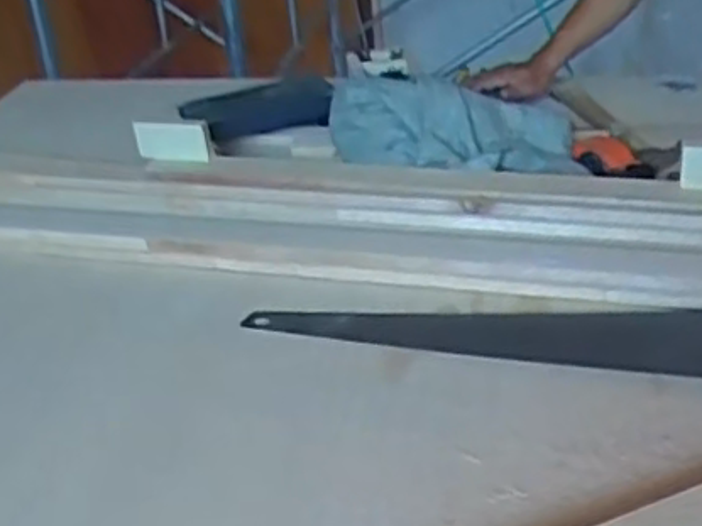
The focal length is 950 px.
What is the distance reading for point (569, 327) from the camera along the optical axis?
0.903m

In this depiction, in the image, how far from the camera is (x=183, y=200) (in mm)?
1142

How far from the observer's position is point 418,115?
1174 millimetres

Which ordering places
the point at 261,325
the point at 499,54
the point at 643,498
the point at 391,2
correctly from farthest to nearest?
the point at 391,2, the point at 499,54, the point at 261,325, the point at 643,498

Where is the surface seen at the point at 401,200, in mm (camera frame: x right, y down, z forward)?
(58, -72, 1085)

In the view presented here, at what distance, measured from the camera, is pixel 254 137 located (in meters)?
1.334

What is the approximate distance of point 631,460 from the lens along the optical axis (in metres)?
0.739

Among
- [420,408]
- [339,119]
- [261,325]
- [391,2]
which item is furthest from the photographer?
[391,2]

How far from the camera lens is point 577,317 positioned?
915 millimetres

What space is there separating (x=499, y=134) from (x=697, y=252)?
29.4 centimetres

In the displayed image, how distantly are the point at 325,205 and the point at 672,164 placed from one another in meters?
0.445

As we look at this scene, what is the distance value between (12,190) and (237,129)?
306 millimetres

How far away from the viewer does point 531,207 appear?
1036 millimetres

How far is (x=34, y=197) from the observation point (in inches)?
46.25

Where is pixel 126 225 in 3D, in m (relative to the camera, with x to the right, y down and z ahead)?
(-0.255, -0.042, 1.100)

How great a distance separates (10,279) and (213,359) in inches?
10.98

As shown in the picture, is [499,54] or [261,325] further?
[499,54]

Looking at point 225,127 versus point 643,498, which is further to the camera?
point 225,127

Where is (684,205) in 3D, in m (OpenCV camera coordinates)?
(0.361, -0.063, 1.010)

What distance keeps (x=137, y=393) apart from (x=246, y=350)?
0.373 ft

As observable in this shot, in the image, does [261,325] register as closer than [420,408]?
No

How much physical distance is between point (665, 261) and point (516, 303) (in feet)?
0.512

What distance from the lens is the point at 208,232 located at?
107.2cm
